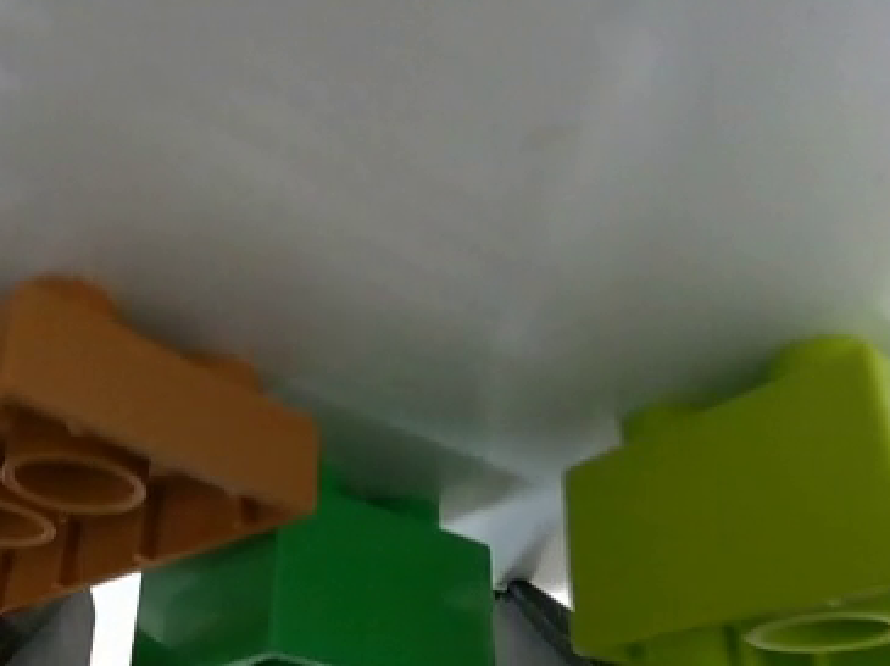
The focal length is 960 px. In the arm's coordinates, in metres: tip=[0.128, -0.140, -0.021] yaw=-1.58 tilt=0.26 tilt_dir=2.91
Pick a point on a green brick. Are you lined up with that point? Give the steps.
Green brick: at (837, 528)
Spot straight below the gripper: (287, 587)
Error right in the image ≈ 0.044 m
Error up in the image ≈ 0.074 m
Image right, in the arm's axes = (cos(yaw), sin(yaw)) = (cos(-1.58), sin(-1.58)) = (-0.009, -1.000)
Image up, in the arm's axes = (-sin(yaw), cos(yaw)) = (1.000, -0.009)
Move = error right × image right + error up × image up = 0.044 × (-0.009, -1.000) + 0.074 × (1.000, -0.009) = (0.074, -0.045) m
Goal = tip + move = (0.128, -0.140) + (0.074, -0.045) = (0.202, -0.185) m
Length of the move = √(0.074² + (-0.045)²) = 0.087 m
Lined up (within 0.02 m)? 0.087 ≥ 0.02, so no
